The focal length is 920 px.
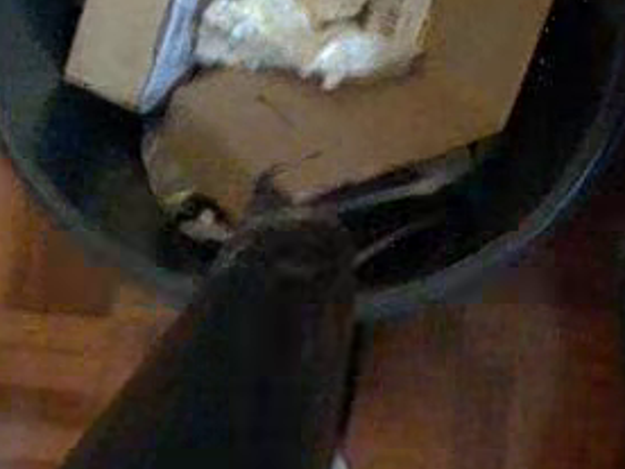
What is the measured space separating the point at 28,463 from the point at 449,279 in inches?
15.65

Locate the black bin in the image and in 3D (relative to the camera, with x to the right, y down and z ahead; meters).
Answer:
(41, 137), at (-0.115, -0.042, 0.413)

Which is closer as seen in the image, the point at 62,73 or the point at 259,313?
the point at 259,313

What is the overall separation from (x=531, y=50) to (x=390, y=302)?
6.13 inches

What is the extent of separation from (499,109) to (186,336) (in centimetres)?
39.6

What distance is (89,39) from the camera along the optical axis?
45.7cm

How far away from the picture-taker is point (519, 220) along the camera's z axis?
1.235ft

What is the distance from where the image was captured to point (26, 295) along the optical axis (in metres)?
0.660

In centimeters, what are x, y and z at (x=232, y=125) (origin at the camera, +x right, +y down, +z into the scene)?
(-3.9, -5.4, 46.5)

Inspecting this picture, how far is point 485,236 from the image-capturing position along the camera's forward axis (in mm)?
400

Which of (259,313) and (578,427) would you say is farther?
(578,427)

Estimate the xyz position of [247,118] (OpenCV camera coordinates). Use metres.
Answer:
(-0.031, -0.058, 0.468)

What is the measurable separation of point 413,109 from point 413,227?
6.1 centimetres

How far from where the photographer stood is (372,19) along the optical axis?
51.2cm

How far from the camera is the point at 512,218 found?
0.393 m

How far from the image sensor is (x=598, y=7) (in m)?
0.403

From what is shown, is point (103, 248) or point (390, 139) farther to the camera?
point (390, 139)

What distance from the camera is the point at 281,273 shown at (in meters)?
0.079

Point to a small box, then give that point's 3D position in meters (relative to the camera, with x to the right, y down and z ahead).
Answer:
(134,16), at (-0.085, -0.105, 0.454)
